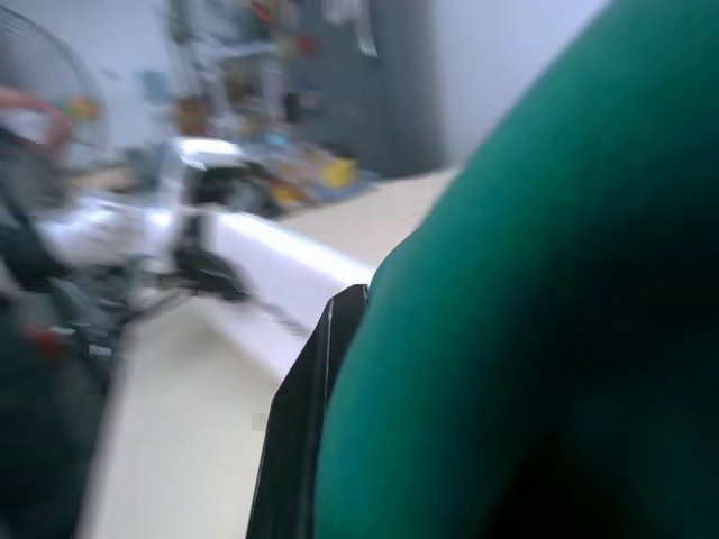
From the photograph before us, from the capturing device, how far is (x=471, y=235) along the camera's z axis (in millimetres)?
53

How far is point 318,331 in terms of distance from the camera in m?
0.077

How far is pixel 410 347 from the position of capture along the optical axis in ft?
0.178

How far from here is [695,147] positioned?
0.145ft

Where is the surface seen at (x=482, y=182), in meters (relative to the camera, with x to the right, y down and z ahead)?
(0.016, -0.011, 0.055)

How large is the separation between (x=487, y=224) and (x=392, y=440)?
0.029 m

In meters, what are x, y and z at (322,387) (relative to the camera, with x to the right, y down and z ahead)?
(-0.005, 0.018, 0.066)

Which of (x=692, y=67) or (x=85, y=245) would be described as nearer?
(x=692, y=67)

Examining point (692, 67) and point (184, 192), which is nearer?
point (692, 67)

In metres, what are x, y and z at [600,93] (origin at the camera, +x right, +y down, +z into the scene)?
(0.026, -0.019, 0.046)

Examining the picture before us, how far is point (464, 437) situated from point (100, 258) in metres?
0.463

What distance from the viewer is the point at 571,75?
0.160 ft

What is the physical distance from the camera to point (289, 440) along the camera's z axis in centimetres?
6.3

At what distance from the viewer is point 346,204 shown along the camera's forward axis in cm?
76.5

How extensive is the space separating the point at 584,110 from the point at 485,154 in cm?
1.3

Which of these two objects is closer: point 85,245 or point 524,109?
point 524,109

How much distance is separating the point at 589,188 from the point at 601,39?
0.052 feet

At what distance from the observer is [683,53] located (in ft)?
0.140

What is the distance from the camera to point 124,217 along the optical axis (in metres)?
0.423
